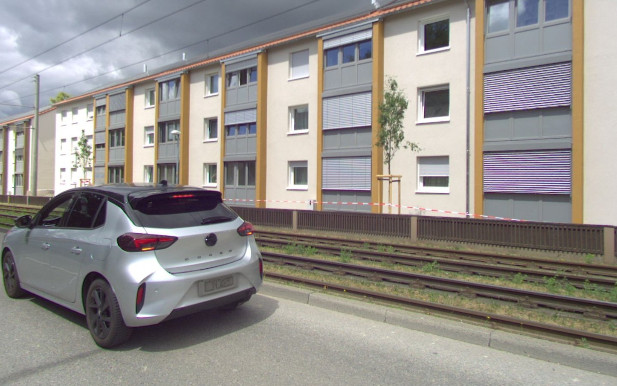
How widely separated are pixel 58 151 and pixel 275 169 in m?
27.4

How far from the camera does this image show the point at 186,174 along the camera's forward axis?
84.9 feet

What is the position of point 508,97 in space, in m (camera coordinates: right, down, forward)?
(6.63, -3.12, 14.53)

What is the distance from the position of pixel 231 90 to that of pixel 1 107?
68.7 feet

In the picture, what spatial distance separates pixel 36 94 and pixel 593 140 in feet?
121

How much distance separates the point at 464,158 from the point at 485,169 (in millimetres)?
1027

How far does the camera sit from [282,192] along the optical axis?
21231mm

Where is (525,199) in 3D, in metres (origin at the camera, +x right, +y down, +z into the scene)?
(7.00, 0.20, 14.33)

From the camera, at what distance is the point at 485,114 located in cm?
1495

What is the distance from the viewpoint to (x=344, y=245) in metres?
11.4

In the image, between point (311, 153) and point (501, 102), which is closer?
point (501, 102)

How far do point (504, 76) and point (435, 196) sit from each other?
472cm

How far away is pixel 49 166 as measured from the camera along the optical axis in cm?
4412

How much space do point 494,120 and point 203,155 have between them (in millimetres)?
16272

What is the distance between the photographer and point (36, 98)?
32818 mm

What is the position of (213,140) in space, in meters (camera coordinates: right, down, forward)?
(-5.73, -3.07, 25.16)

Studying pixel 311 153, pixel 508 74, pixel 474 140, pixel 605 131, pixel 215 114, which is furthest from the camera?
pixel 215 114

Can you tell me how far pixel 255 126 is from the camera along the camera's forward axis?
21583 mm

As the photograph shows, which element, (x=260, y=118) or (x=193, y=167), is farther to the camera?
(x=193, y=167)

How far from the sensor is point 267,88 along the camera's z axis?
21734 mm

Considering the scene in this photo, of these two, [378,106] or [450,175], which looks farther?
[378,106]

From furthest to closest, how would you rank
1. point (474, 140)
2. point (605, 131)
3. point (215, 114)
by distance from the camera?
1. point (215, 114)
2. point (474, 140)
3. point (605, 131)

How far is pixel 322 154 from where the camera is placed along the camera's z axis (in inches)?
754
